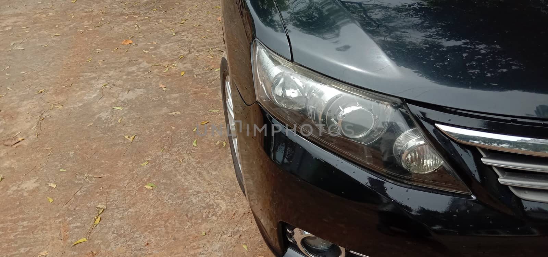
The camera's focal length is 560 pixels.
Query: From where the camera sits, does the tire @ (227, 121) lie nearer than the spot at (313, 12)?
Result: no
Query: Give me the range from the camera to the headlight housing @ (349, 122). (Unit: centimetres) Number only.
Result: 115.9
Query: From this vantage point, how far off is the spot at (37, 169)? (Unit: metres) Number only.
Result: 2.244
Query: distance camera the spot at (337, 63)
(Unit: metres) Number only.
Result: 1.149
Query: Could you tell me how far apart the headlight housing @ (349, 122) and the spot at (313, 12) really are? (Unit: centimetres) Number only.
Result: 27.6
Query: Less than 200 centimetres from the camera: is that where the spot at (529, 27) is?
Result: yes
